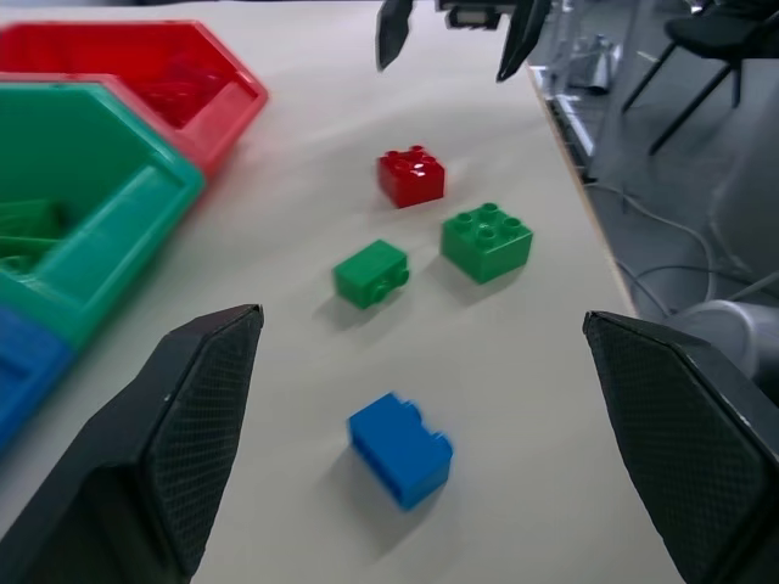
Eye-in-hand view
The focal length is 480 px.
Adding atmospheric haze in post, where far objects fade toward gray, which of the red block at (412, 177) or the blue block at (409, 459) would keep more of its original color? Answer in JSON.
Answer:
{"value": "the blue block"}
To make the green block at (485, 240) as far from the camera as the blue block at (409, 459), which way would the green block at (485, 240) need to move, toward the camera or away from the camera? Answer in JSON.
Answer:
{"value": "toward the camera"}
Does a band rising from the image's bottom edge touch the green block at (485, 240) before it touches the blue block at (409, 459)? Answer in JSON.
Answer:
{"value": "no"}
